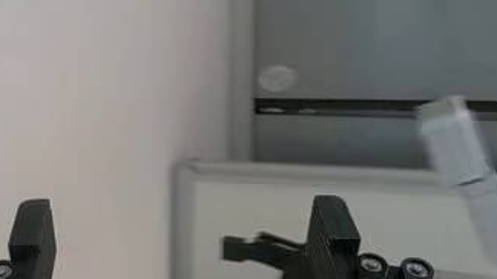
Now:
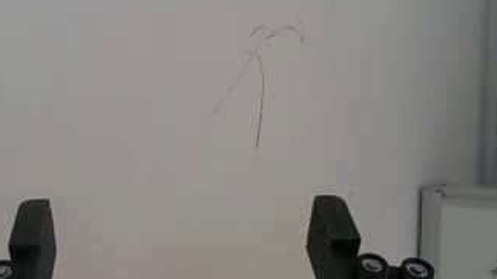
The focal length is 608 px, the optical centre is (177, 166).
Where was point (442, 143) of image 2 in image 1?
[194, 116]
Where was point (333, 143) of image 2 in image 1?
[76, 119]
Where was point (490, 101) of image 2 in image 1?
[238, 73]
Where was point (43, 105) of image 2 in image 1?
out of view
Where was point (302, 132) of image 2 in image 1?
[38, 108]
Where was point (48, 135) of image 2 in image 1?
out of view
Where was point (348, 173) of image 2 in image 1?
[95, 153]
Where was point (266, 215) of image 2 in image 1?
out of view
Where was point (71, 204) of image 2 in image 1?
out of view
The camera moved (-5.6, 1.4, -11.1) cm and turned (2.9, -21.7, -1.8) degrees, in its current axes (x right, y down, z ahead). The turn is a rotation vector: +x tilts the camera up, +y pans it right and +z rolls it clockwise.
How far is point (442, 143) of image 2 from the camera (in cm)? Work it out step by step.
In image 1: (194, 116)
Lens distortion: small
Corrected for the turn = (194, 116) rotated by (-2.9, 21.7, 1.8) degrees = (440, 149)
Disparity in y = 149 − 143 = 6 px, too small to triangulate
Estimated depth ≈ 104.4 cm
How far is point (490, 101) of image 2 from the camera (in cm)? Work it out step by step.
In image 1: (238, 73)
Lens distortion: small
Corrected for the turn = (238, 73) rotated by (-2.9, 21.7, 1.8) degrees = (494, 101)
Disparity in x = 494 − 490 = 4 px, too small to triangulate
Estimated depth ≈ 118.1 cm
